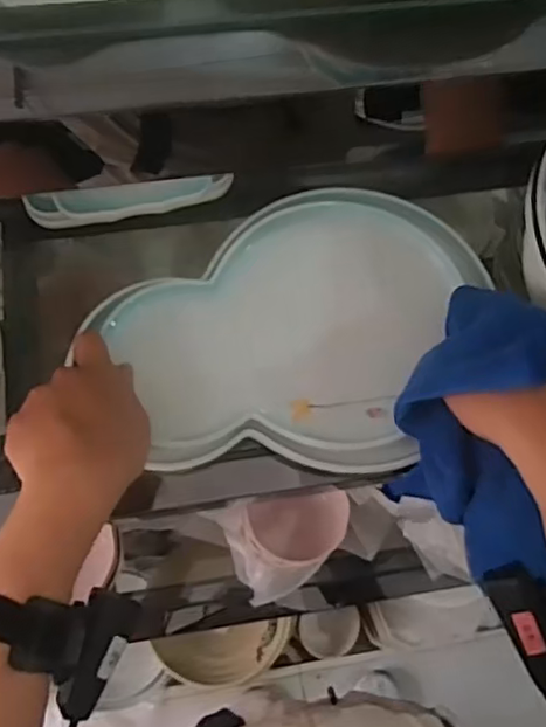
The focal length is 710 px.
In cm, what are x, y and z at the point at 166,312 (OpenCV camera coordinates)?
(-8.6, -4.2, 57.0)

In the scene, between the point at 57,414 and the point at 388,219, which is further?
the point at 388,219

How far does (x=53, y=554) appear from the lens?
16.03 inches

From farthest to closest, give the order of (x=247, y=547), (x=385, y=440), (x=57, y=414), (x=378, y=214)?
(x=247, y=547) > (x=378, y=214) > (x=385, y=440) > (x=57, y=414)

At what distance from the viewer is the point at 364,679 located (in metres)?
1.41

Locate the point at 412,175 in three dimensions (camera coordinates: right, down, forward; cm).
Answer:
(17.4, -23.6, 87.7)

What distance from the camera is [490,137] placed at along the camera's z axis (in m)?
0.53

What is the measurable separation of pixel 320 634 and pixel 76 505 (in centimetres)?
90.9

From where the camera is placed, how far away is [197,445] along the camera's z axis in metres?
0.53

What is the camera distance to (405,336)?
56.9 centimetres

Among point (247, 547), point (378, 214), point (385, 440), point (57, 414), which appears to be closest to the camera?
point (57, 414)

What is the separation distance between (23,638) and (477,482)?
31.0 cm

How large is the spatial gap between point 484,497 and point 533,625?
0.320 ft

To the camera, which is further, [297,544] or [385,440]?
[297,544]

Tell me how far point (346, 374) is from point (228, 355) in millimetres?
94

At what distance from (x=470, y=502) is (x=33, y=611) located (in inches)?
11.96

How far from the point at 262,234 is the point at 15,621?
337 mm

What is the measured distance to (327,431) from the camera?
0.55m

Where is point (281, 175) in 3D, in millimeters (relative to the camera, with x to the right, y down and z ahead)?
(9, -217, 804)

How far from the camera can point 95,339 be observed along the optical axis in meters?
0.54

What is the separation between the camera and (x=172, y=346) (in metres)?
0.56

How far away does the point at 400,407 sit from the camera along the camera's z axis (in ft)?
1.65

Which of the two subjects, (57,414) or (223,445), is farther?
(223,445)
